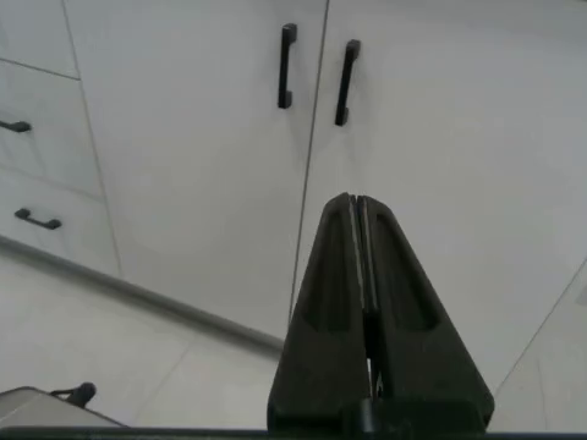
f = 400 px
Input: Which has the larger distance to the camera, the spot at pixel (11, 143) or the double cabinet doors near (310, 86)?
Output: That's the spot at pixel (11, 143).
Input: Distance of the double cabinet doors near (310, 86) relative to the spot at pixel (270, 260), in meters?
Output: I'd say 0.332 m.
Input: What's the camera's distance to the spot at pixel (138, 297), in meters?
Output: Approximately 0.990 m.
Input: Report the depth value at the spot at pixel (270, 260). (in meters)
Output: Roughly 0.735 m from the viewpoint.
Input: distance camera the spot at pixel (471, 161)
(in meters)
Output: Roughly 0.501 m.
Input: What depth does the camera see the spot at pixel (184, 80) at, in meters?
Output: 0.585 m or so.
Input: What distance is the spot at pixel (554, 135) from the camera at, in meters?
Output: Approximately 0.446 m.
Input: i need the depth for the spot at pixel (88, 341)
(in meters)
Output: It's roughly 0.891 m from the lens.
